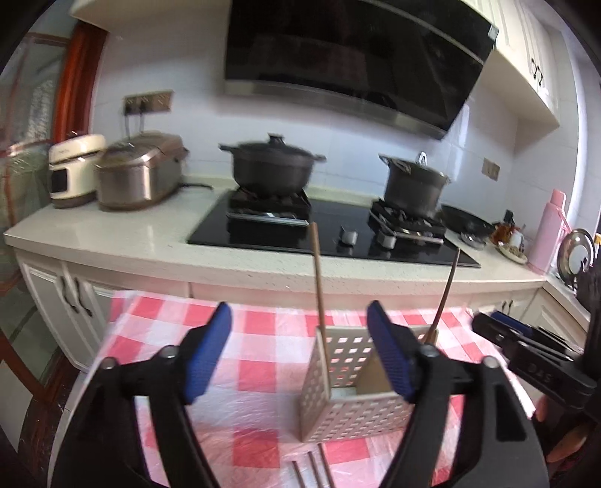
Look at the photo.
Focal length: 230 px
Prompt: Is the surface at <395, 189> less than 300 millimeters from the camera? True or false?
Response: False.

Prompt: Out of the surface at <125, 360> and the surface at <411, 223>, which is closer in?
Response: The surface at <125, 360>.

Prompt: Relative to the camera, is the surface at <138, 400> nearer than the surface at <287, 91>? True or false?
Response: True.

